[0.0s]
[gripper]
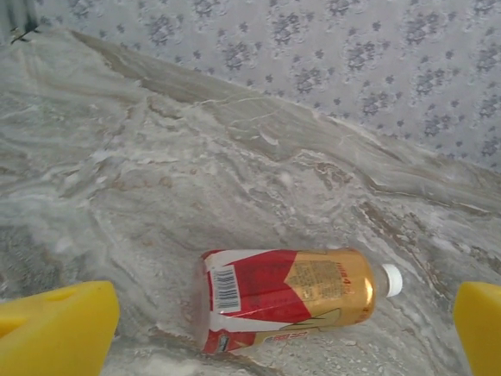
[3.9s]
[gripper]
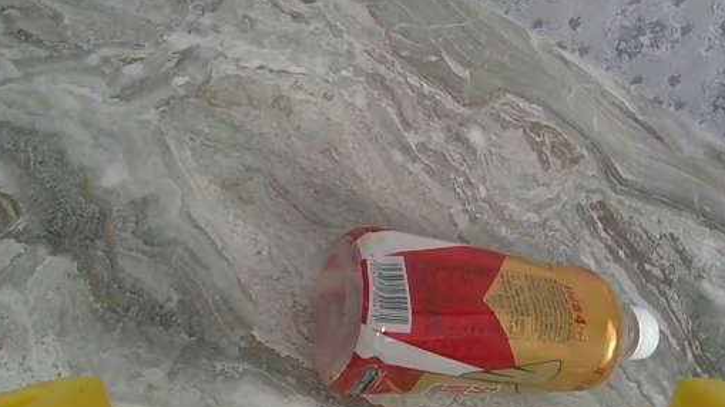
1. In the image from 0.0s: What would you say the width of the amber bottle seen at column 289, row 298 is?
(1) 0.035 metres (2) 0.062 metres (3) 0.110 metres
2
